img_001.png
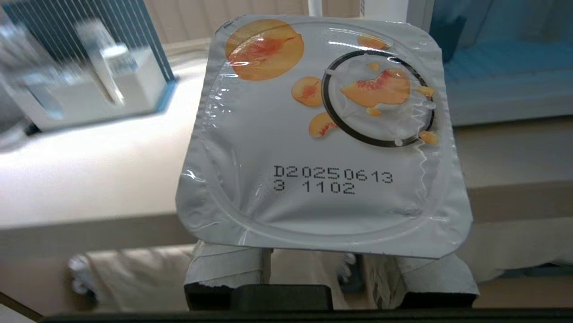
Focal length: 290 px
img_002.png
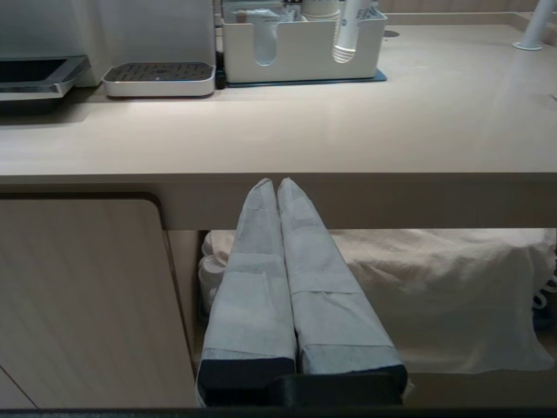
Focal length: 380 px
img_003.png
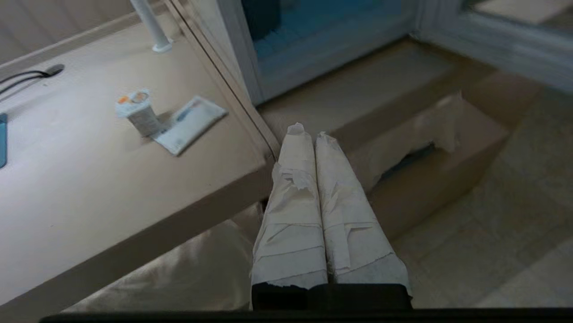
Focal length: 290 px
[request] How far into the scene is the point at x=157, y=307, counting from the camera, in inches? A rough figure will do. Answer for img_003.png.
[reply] 30 inches
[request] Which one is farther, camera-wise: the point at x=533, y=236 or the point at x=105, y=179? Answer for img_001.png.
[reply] The point at x=533, y=236
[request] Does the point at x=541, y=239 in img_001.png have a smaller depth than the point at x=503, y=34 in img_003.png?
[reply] Nope
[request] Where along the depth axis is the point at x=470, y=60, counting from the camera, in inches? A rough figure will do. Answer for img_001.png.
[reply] 21 inches
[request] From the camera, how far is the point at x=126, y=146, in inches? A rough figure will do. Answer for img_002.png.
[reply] 20 inches
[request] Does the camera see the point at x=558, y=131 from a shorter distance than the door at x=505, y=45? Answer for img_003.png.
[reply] Nope
